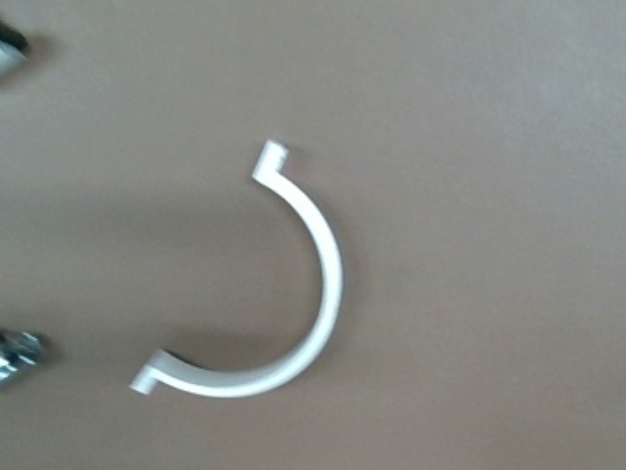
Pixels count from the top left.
> The spot at pixel (x=598, y=95) is how far from the camera in mm?
Approximately 408 millimeters.
> Quick one: depth of the spot at pixel (x=478, y=245) in mm?
Approximately 430 millimeters.
> Now find how far the spot at pixel (x=584, y=315) is from the spot at pixel (x=152, y=41). Give it in mm.
Approximately 333 millimeters.
> Work out how far the spot at pixel (x=498, y=332) is from the camera's viewpoint. Give it in mm.
Approximately 438 millimeters.
> Judge whether the spot at pixel (x=584, y=315) lies more than 730 millimeters away from the camera.
No.
> how far away is the spot at pixel (x=498, y=332) from the spot at pixel (x=478, y=245)
Give it in mm.
Approximately 63 millimeters.
> Can you estimate how far the spot at pixel (x=598, y=95) is from the spot at pixel (x=113, y=32) in mm?
Approximately 305 millimeters.
> The spot at pixel (x=127, y=0) — depth in mm?
Approximately 426 millimeters.
